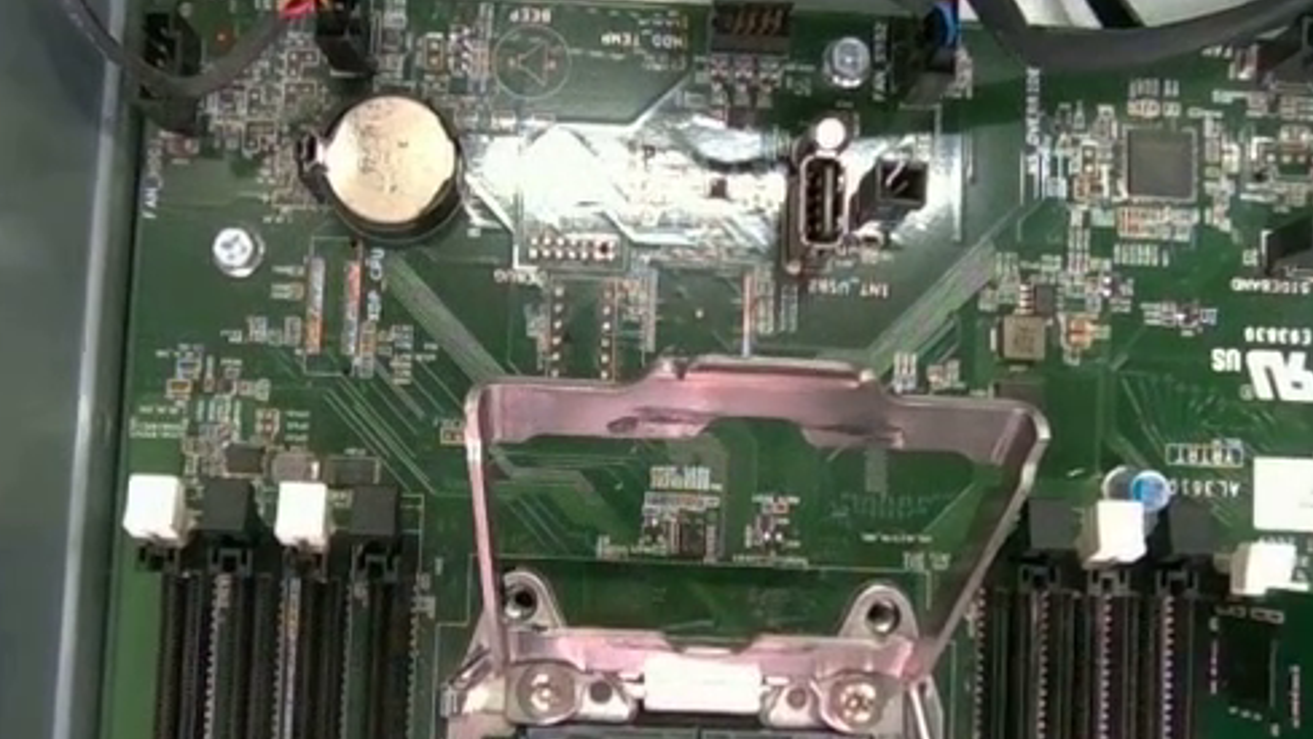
From which side should air be blown at the coin battery near (390,159) to move it away from the photo's middle, left or right?
Right.
If this photo were flipped left to right, which half would the coin battery near (390,159) appear in, right or left?
Right.
